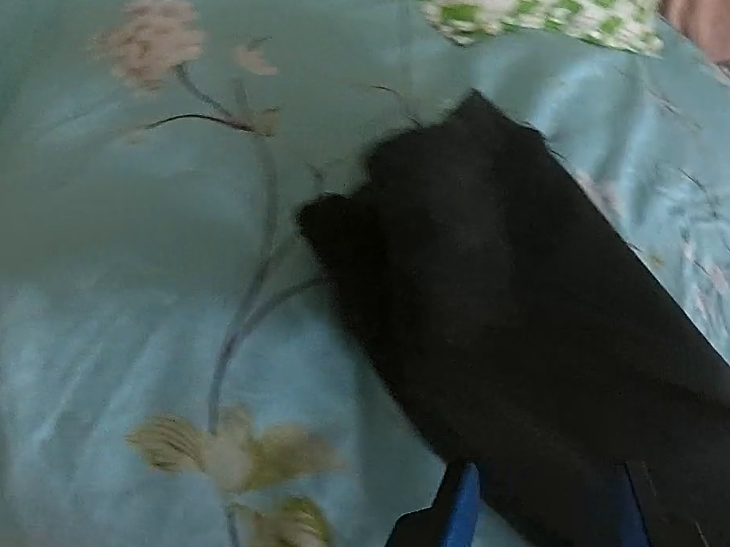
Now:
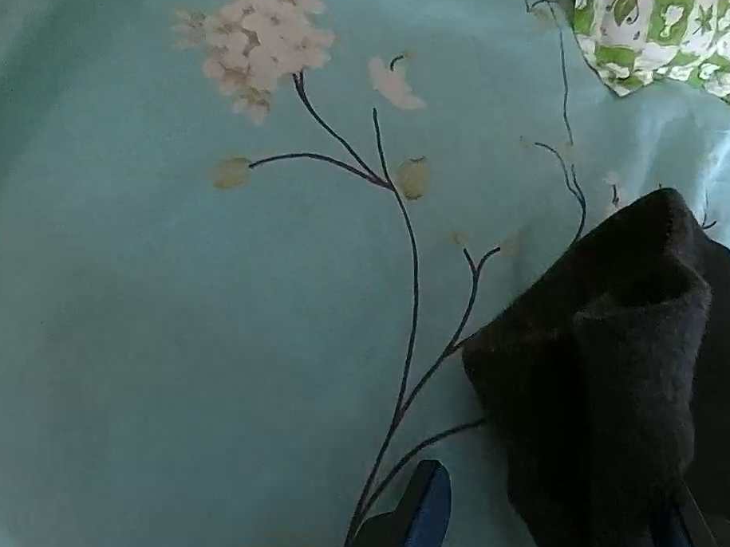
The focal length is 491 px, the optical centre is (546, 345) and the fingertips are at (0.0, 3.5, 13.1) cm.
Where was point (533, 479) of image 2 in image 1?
[365, 313]
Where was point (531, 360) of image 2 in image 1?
[343, 212]
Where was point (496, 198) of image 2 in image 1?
[340, 128]
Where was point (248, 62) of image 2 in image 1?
[143, 63]
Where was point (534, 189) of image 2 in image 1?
[373, 119]
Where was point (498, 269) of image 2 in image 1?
[338, 175]
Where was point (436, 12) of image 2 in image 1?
[289, 3]
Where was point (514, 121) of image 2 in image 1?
[357, 73]
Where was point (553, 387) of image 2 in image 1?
[361, 230]
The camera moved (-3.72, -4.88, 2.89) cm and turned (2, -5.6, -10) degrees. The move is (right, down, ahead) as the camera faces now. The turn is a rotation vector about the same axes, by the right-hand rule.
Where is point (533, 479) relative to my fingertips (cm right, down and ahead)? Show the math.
Match in image 1: (365, 313)
Lens distortion: small
With the camera's turn undone = (365, 313) rotated by (-2, 5.6, 10) degrees = (424, 305)
Parallax in y = 305 - 479 = -174 px
Pixels from centre = 305 - 345 = -40 px
Depth = (focal length * move down - pixels from centre * move ahead) / parallax = (491 * (-4.88) - (-40) * 2.89) / (-174) = (-2396.08 - (-115.6)) / (-174) = -2280.48 / (-174) = 13.1 cm
Right of the camera = (x - centre x) * depth / focal length = (533 - 546) * 13.1 / 491 = -0.3 cm
Down from the camera = (y - centre y) * depth / focal length = (479 - 345) * 13.1 / 491 = 3.6 cm
Offset = (right, down, depth) - fingertips = (-0.3, 3.6, 13.1) - (0.0, 3.5, 13.1) = (-0.3, 0.1, 0.0) cm
Between the fingers? yes
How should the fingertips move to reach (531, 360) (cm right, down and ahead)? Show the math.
Match in image 1: (343, 212)
Lens distortion: too large to triangulate
Depth ≈ 12.0 cm
Right of the camera = (x - centre x) * depth / focal length = (531 - 546) * 12.0 / 491 = -0.4 cm
Down from the camera = (y - centre y) * depth / focal length = (360 - 345) * 12.0 / 491 = 0.4 cm
Offset = (right, down, depth) - fingertips = (-0.4, 0.4, 12.0) - (0.0, 3.5, 13.1) = (-0.4, -3.1, -1.1) cm
Between the fingers? no
